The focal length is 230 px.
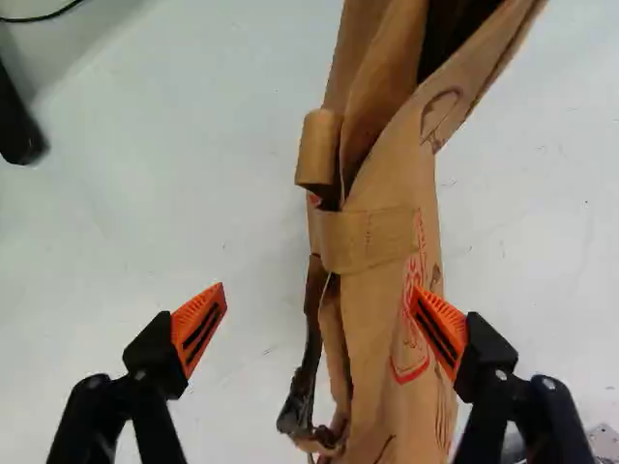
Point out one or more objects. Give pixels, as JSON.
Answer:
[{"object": "brown bag", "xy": [382, 301]}]

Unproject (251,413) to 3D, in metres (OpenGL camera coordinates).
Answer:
(-0.128, -0.334, -0.441)

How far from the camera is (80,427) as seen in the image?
3.22 inches

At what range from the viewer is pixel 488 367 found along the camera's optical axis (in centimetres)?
10.7

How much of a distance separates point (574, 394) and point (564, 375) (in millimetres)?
45

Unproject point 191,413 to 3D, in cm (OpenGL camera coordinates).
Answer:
(-25.1, -34.3, -45.1)

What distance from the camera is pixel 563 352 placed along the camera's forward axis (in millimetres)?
385

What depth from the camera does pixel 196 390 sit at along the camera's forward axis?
0.442 m

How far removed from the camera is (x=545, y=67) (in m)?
0.334

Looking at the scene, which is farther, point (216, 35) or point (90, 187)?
point (90, 187)

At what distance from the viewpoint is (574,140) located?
1.127ft

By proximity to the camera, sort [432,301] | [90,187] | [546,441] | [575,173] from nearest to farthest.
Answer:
[546,441] → [432,301] → [575,173] → [90,187]

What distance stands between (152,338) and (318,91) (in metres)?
0.383

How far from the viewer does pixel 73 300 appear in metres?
0.435

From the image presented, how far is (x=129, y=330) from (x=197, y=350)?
1.405 ft

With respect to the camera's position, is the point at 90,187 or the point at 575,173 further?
the point at 90,187

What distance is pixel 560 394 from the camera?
0.092m

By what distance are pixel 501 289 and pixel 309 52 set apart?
1.606 ft
